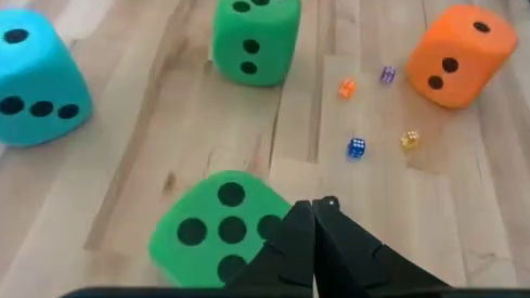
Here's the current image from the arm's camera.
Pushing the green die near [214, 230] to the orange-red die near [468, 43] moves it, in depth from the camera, farther
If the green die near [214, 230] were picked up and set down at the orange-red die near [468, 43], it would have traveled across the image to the right.
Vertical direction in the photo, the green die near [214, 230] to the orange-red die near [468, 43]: up.
